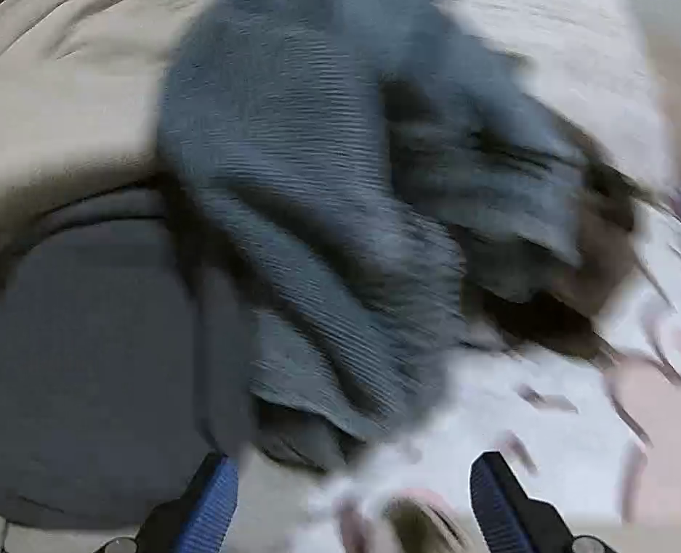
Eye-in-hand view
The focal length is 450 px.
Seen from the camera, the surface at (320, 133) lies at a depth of 17 cm.
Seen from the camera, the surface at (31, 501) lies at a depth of 13 cm.
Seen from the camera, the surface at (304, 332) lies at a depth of 19 cm.
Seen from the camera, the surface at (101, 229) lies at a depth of 19 cm.
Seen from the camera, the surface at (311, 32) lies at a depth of 17 cm.
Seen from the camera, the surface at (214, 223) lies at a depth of 18 cm.
